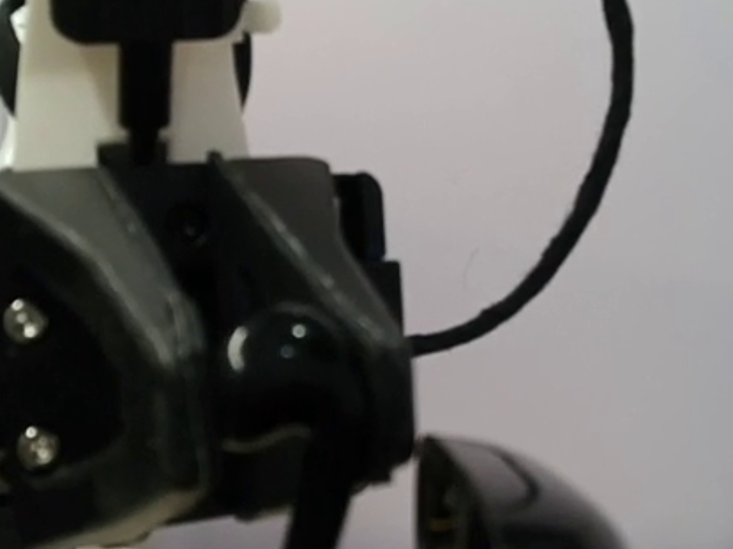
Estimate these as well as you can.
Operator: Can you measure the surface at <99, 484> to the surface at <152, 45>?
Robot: 8.9 centimetres.
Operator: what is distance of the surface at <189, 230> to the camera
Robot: 16.6 centimetres.
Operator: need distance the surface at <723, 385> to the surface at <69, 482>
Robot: 87.8 centimetres.
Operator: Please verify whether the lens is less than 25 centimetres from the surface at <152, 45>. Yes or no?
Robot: Yes.
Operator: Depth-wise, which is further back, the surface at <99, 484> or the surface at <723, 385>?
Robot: The surface at <723, 385>.
